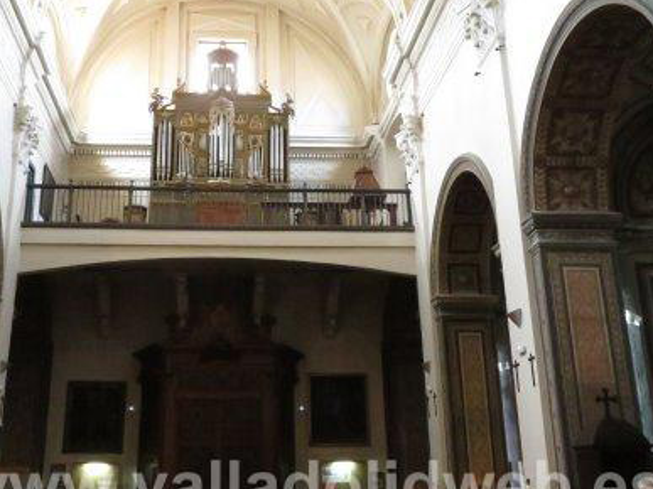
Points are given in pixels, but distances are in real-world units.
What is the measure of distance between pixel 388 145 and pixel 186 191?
14.4 ft

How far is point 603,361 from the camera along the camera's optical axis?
8004 mm

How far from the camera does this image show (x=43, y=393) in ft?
49.3

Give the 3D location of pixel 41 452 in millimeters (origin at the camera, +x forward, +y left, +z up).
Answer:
(14766, 5070, -3698)

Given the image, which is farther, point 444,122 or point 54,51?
point 54,51

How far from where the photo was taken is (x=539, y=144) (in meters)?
8.32

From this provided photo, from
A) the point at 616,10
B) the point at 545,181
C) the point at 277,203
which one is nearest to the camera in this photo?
the point at 616,10

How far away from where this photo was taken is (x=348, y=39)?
17.3 metres

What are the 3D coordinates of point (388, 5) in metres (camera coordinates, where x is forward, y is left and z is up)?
(13.99, -1.05, 4.03)

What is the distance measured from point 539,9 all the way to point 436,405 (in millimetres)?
5853

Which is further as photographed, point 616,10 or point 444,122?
point 444,122

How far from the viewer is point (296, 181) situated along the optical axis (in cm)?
1718

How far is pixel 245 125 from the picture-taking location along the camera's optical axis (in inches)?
613

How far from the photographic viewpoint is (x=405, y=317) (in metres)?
15.8

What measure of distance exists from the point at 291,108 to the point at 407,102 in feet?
9.83

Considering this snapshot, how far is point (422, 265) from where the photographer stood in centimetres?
1282

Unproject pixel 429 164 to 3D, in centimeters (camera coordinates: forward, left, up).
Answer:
(1247, -152, 120)

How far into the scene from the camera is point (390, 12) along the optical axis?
587 inches

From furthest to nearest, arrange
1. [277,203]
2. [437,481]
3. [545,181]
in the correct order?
1. [277,203]
2. [437,481]
3. [545,181]

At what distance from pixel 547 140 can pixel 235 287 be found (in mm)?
8395

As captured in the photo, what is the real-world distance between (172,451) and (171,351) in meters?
1.72

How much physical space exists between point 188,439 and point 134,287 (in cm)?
319

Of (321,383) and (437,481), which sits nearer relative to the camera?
(437,481)
